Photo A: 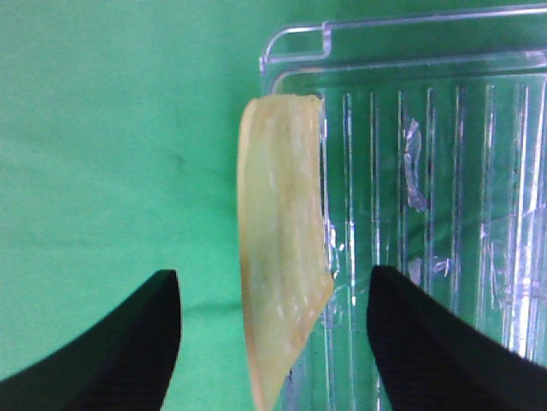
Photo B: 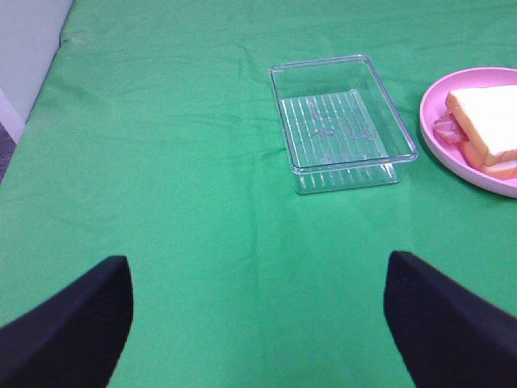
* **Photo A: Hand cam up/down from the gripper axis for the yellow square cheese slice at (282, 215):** up
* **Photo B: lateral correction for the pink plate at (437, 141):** right: 22.4 cm
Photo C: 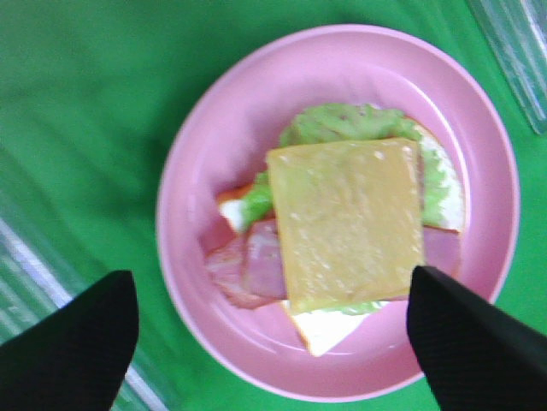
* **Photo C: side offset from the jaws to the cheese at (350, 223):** right: 4.4 cm
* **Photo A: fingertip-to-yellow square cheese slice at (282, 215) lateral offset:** right: 0.4 cm
